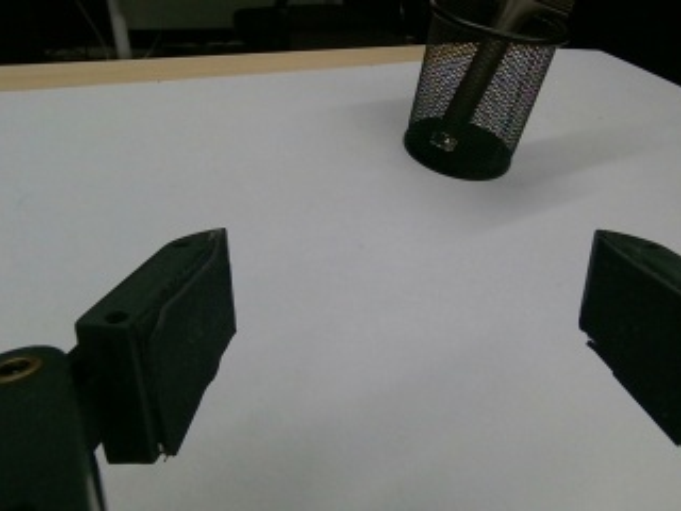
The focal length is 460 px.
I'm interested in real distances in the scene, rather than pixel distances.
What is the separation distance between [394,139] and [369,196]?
0.08 m

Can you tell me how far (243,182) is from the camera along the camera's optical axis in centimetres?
28.5

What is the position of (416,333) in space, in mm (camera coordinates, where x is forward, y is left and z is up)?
(212, -35, -36)

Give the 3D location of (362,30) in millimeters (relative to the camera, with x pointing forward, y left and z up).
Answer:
(1230, -62, 600)

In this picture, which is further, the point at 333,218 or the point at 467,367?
the point at 333,218

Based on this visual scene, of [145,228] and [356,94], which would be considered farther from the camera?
[356,94]

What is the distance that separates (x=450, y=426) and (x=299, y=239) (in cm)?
12.4

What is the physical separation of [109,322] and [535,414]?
172mm

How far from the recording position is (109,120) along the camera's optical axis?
1.045 ft

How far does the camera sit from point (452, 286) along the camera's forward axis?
9.38 inches

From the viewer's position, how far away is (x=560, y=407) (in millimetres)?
190

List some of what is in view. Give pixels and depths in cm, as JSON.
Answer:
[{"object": "cup", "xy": [479, 90], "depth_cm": 27.8}]

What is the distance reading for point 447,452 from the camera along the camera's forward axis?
17.1 centimetres

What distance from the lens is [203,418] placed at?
17.2cm

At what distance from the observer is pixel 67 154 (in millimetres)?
284

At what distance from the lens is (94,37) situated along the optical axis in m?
1.71

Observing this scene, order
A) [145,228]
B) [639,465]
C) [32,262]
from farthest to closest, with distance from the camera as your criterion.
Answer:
[145,228] > [32,262] > [639,465]

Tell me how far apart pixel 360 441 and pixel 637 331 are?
114 millimetres
